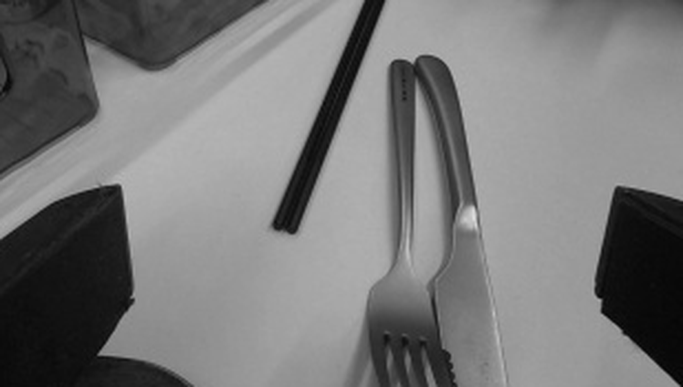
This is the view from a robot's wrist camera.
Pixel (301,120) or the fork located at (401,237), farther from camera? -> Pixel (301,120)
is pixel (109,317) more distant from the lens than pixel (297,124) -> No
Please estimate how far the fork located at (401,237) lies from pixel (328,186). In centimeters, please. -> 3.7 centimeters
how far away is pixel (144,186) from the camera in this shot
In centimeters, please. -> 18.6 centimeters
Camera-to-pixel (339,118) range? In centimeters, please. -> 22.8 centimeters
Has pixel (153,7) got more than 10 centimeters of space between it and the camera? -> Yes
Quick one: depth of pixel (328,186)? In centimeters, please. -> 20.0 centimeters
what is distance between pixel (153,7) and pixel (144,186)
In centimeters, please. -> 8.3 centimeters
